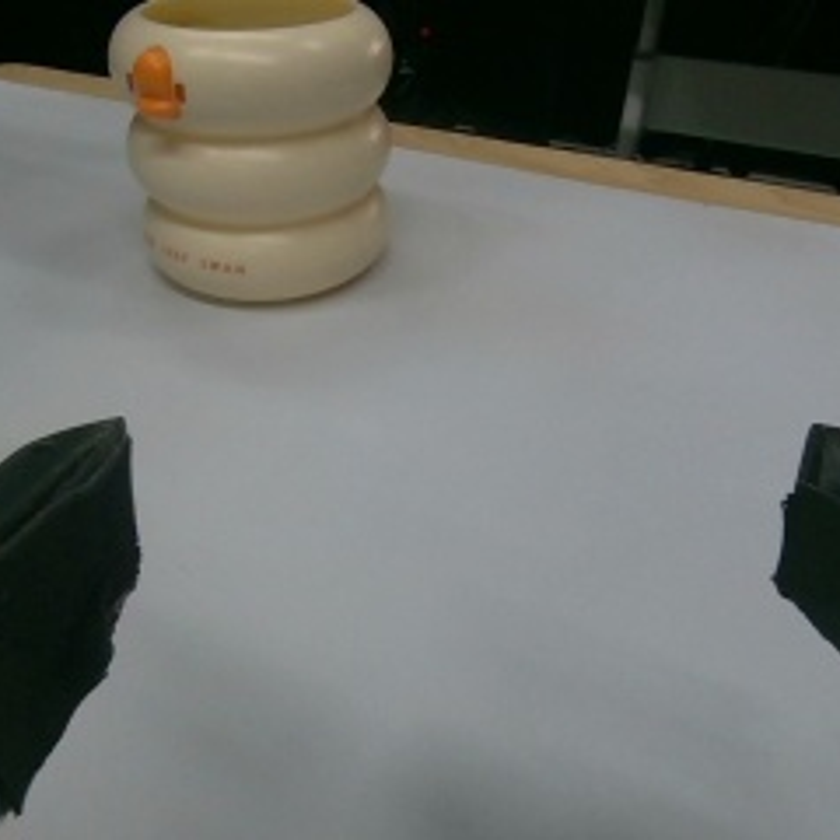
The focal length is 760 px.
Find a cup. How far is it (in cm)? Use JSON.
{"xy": [250, 78], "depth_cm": 24.5}
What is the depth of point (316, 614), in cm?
18.8
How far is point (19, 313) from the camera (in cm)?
29.7
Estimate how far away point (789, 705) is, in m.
0.169
